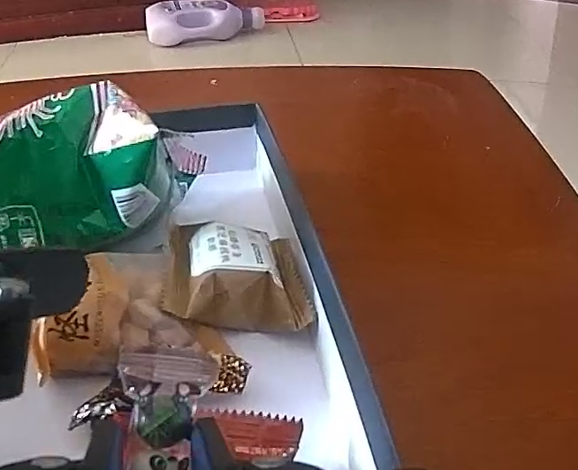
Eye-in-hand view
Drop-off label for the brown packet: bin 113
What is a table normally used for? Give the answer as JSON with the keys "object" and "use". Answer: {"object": "table", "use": "holding things on a flat raised surface"}
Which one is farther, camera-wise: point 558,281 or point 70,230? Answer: Point 558,281.
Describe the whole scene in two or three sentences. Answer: An open box with a white inside and dark edges sits on a reddish-brown wooden table, holding a variety of wrapped snacks. Among them are a large green bag, a brown paper-like packet with a white label and some smaller packets. Behind the table, a pale purple bottle lies on a light tiled floor.
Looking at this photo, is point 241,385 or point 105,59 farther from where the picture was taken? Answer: Point 105,59.
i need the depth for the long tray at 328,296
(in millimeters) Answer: Approx. 233 mm.
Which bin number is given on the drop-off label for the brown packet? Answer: The label gives bin 113.
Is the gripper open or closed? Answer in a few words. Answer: It looks closed, holding a small packet.
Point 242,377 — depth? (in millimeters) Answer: Approx. 231 mm.
